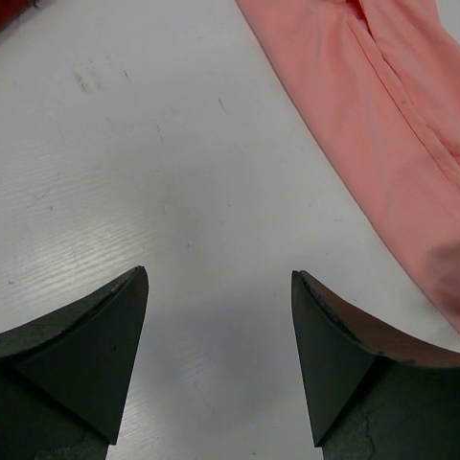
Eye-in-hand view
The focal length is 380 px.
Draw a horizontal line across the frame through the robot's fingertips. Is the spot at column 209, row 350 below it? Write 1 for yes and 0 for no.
1
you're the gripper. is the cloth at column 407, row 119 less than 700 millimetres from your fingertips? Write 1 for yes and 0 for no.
1
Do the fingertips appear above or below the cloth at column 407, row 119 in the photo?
below
